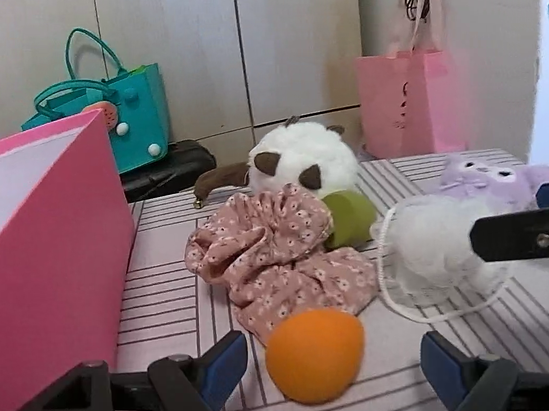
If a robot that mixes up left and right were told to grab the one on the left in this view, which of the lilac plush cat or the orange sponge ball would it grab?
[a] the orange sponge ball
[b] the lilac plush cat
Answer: b
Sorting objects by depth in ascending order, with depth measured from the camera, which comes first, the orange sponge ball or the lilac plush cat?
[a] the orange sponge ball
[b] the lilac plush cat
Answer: a
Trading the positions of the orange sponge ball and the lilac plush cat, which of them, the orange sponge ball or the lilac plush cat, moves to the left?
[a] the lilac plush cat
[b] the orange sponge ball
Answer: a
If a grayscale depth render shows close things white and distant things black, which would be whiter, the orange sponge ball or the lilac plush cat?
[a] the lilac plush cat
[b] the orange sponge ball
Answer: b
